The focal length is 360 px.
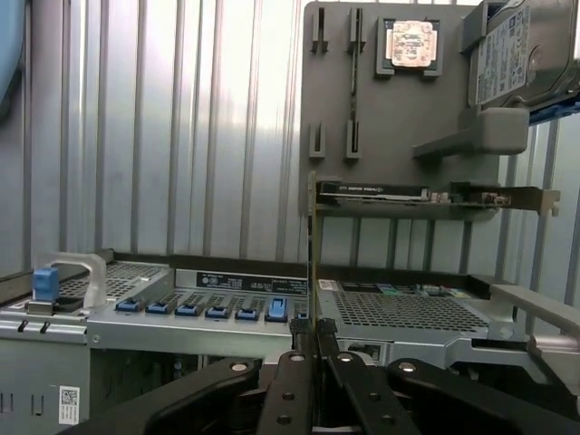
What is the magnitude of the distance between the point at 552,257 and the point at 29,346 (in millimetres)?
478

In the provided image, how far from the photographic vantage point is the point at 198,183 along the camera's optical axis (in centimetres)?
37.6

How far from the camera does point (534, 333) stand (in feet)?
0.76

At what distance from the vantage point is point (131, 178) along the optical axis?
0.38 metres

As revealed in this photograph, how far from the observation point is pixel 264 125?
1.214 ft

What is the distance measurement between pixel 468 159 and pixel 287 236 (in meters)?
0.20

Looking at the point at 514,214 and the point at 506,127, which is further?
the point at 514,214

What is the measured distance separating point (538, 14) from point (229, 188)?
29.4 centimetres

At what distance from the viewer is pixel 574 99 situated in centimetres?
22.7

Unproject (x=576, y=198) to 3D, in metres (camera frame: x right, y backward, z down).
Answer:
(0.307, -0.376, -0.024)

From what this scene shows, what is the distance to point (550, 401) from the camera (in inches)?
10.72

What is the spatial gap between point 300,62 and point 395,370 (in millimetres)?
337

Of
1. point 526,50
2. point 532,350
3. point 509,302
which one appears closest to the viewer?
point 532,350

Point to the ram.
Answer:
(313, 263)

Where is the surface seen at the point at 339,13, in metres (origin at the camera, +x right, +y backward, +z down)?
(0.051, -0.356, -0.210)

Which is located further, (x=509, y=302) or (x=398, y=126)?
(x=398, y=126)

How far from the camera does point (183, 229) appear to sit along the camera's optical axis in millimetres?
380

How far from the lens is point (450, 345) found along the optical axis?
0.736 ft
